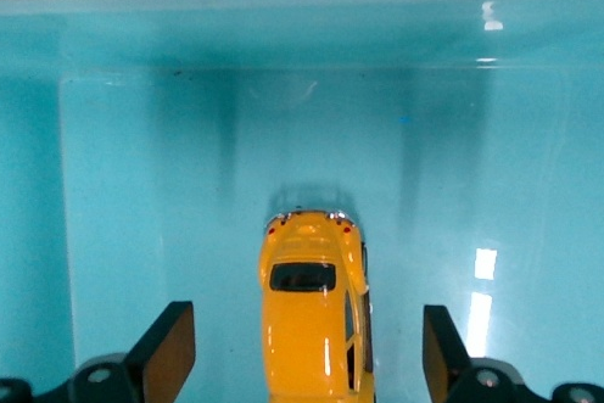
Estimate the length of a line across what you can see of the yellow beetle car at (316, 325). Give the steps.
Real size ≈ 4.7 cm
Endpoints: (262, 328), (371, 323)
Size in pixels = √((371 - 262)² + (328 - 323)²) = 109 px
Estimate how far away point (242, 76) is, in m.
0.210
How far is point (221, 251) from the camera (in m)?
0.220
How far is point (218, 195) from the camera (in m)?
0.217
